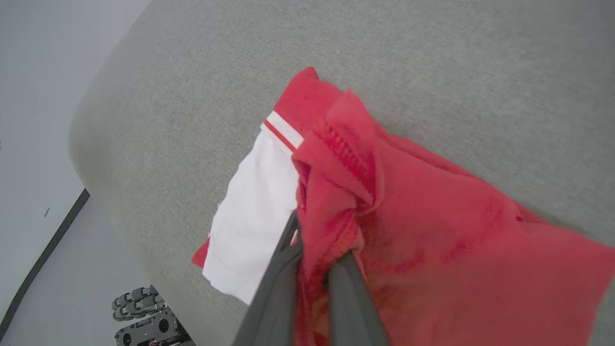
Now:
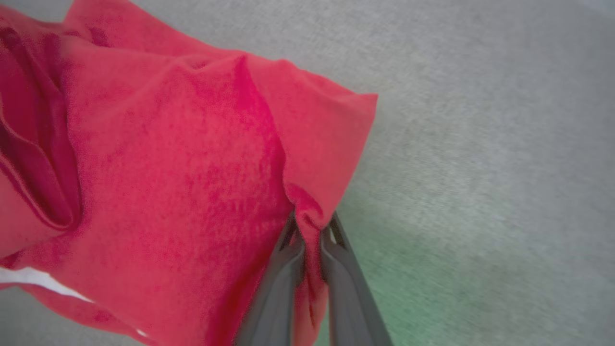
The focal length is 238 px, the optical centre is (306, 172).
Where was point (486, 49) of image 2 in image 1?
out of view
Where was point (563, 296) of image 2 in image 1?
out of view
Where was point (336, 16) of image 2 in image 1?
[528, 78]
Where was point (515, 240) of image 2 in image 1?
out of view
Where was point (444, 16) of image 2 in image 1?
out of view
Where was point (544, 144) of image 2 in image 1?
out of view
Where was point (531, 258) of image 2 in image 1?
out of view
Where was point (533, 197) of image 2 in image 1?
out of view
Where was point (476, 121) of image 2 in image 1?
out of view
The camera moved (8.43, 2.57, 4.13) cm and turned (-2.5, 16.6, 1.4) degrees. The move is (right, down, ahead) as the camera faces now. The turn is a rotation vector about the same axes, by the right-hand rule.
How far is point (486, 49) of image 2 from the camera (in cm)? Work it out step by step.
Match in image 1: out of view, so can't triangulate
Depth by eye: about 15.2 cm
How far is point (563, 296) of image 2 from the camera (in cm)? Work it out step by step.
Match in image 1: out of view, so can't triangulate
Depth by eye: about 11.5 cm
